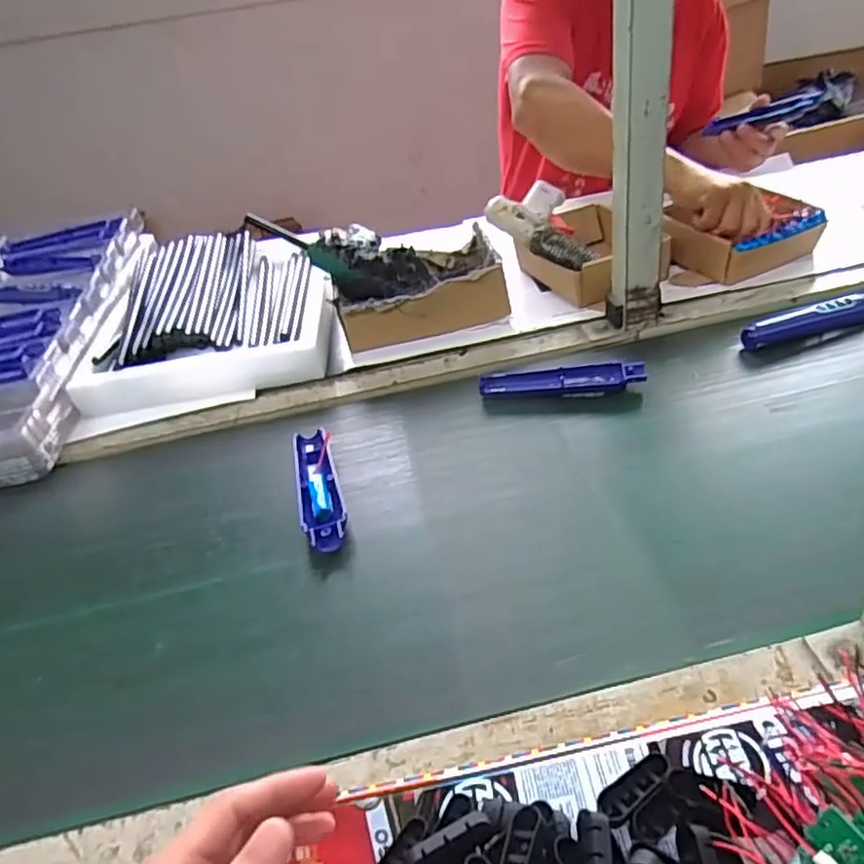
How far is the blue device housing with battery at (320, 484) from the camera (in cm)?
61.0
